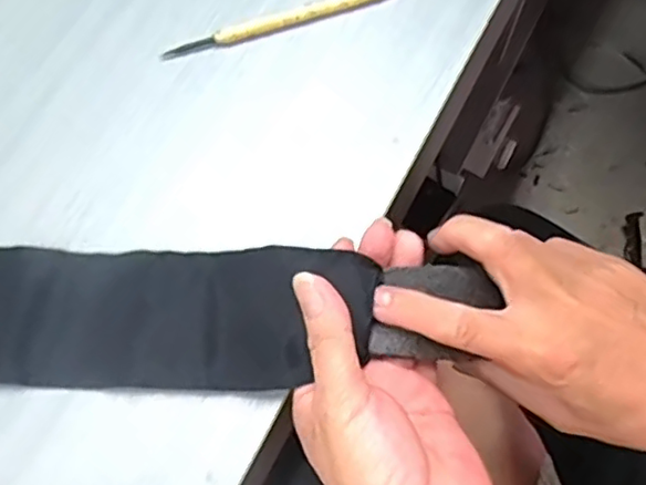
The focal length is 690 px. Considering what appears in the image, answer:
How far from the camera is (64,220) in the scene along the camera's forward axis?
0.367 meters

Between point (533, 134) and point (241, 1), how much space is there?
87.7cm

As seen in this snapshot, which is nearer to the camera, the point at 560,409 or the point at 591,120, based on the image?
the point at 560,409

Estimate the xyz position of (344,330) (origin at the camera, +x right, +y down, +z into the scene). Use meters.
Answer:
(0.010, 0.039, 0.304)

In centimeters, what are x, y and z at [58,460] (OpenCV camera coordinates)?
(-12.8, 10.5, 33.2)

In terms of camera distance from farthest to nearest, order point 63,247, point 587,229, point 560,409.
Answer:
point 587,229
point 63,247
point 560,409

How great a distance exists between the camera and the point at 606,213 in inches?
46.09

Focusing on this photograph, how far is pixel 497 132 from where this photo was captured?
1.024m

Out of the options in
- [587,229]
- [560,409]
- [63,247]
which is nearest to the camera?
[560,409]

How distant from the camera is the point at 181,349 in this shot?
34.0 cm

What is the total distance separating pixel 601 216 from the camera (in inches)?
45.95

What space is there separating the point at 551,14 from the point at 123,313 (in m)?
1.112

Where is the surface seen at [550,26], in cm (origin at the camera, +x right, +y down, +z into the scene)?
(41.3, -39.3, 124.5)

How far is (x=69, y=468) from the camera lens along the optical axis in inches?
13.00

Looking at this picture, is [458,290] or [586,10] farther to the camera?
[586,10]

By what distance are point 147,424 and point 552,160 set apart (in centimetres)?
101.9

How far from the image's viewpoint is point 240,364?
1.089 ft

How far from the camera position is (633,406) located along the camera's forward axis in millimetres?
300

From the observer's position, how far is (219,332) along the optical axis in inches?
13.36

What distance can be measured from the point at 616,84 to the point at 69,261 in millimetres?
1162

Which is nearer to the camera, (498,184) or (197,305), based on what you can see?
(197,305)

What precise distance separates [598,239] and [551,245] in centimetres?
89.5

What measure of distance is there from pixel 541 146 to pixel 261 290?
979mm
